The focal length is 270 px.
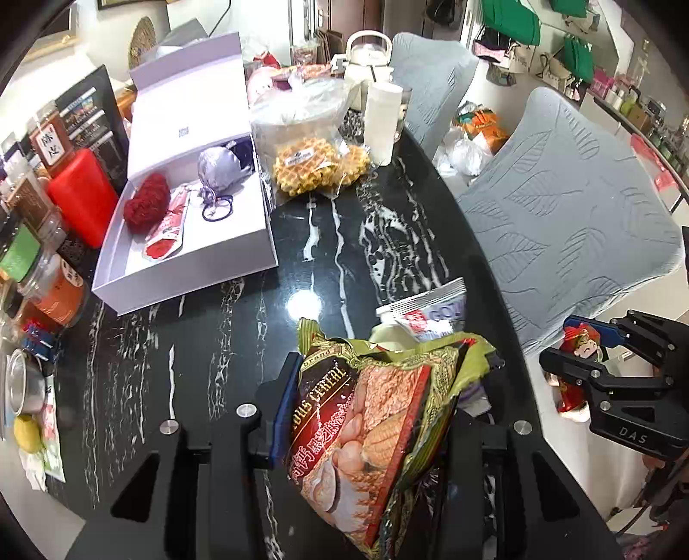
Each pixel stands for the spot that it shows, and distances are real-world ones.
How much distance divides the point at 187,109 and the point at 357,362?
46.9cm

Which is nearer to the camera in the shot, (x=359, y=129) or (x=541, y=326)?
(x=541, y=326)

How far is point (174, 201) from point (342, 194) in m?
0.255

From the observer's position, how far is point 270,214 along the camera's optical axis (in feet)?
1.042

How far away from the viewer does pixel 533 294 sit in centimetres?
39.1

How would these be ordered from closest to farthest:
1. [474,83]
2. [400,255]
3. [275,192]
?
[400,255] < [275,192] < [474,83]

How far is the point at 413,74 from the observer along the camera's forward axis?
0.545 meters

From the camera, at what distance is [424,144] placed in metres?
0.569

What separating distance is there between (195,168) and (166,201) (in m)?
0.073

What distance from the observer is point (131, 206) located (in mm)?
256

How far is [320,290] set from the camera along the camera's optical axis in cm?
26.5

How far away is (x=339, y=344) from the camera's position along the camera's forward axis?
11.0 centimetres

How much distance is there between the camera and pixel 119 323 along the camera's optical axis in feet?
0.773

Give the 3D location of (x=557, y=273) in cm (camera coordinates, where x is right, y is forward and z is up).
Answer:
(37.3, 34.9, 3.1)

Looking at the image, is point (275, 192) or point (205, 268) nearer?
point (205, 268)

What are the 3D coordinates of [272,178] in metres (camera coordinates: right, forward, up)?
(-0.095, 0.328, 0.153)

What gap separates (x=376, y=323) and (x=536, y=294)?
347mm
